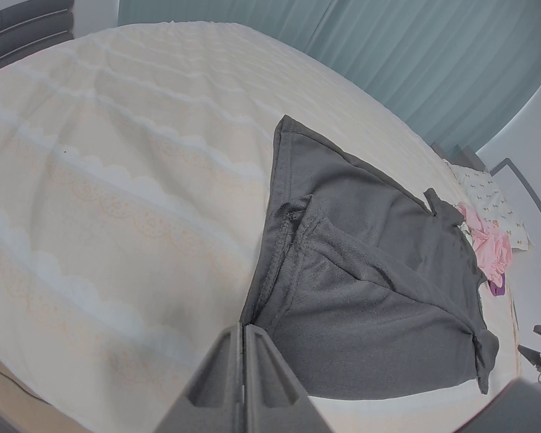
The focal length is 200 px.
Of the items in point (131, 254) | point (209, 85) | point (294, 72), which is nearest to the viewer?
point (131, 254)

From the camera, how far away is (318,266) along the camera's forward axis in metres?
0.148

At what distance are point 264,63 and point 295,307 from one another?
0.565 m

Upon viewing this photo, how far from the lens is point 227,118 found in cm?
21.6

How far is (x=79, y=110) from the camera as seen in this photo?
13.1 cm

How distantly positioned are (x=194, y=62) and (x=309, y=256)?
0.379 meters

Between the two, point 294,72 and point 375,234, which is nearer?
point 375,234

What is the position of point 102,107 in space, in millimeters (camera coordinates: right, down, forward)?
(-166, -115, 145)

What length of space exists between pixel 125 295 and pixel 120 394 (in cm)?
5.3

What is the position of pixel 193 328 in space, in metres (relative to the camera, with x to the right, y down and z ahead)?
(-0.040, 0.060, 0.092)

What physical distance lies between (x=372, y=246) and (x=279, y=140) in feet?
0.510

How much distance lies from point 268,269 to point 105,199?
0.121 metres

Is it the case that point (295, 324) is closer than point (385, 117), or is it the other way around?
point (295, 324)

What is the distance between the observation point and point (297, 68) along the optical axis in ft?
1.861

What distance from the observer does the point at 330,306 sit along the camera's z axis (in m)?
0.133

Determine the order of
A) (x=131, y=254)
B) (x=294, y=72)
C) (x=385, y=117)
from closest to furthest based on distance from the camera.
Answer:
(x=131, y=254)
(x=294, y=72)
(x=385, y=117)

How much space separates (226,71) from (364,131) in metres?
0.344

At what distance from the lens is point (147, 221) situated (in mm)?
111

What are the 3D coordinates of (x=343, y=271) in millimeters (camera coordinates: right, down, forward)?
(60, 44, 155)

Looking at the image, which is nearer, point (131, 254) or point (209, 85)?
point (131, 254)

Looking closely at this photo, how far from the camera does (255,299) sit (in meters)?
0.115

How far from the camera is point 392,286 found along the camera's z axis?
16.9 centimetres

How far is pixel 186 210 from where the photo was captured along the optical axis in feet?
0.417
